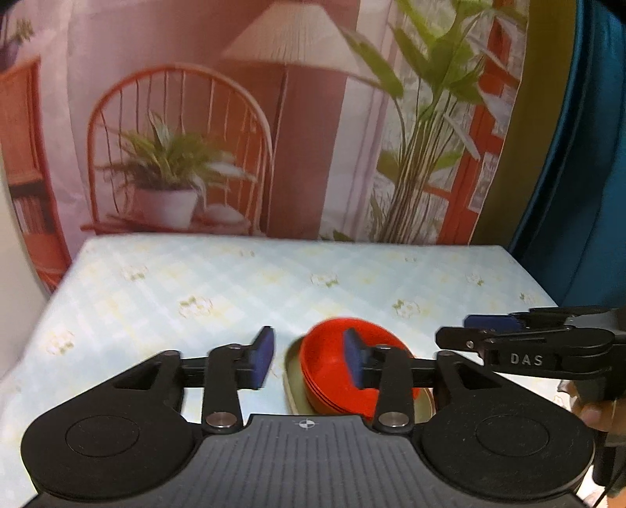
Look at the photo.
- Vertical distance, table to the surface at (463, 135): 251 millimetres
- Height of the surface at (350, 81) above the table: 302 millimetres
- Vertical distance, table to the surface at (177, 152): 144 millimetres
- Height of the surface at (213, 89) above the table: 267 millimetres
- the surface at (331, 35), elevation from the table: 386 millimetres
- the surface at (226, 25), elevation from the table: 391 millimetres
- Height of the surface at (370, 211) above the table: 40 millimetres
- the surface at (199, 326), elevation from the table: 0 millimetres
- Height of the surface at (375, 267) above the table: 0 millimetres
